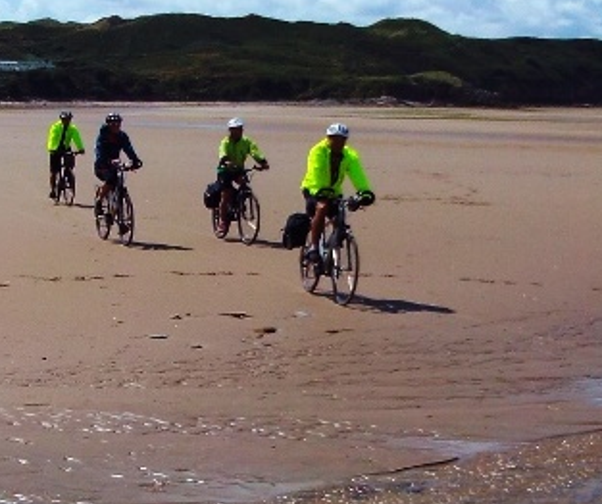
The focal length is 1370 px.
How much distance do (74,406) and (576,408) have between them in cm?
303

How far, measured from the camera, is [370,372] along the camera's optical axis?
9.27m

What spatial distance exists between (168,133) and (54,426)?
1770 inches

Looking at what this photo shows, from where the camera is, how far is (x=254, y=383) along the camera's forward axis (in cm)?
876

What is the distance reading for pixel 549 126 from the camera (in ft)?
211

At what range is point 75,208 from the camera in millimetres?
20809

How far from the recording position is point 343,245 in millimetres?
12313

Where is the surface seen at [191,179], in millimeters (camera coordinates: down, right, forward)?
(-1416, -2154, 26933)

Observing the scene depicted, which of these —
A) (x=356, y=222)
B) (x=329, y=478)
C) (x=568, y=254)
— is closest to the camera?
(x=329, y=478)

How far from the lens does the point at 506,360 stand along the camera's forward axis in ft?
32.0

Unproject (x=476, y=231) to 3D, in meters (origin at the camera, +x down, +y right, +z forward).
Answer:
(-0.26, 2.28, 17.91)

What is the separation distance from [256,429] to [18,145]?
35417 mm

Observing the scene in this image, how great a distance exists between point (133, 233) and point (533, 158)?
20088mm

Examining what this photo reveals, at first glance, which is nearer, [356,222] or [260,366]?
[260,366]

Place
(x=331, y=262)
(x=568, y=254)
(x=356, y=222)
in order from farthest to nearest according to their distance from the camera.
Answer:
(x=356, y=222) → (x=568, y=254) → (x=331, y=262)

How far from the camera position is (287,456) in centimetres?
707

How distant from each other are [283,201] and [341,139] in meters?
10.1

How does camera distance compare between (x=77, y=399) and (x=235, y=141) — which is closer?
(x=77, y=399)

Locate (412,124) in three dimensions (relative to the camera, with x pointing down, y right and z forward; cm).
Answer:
(-623, 544, 6697)

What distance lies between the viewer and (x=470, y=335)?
10.7 m

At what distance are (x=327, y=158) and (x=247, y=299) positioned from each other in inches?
60.9

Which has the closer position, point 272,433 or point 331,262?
point 272,433

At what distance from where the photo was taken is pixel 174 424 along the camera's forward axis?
767 cm
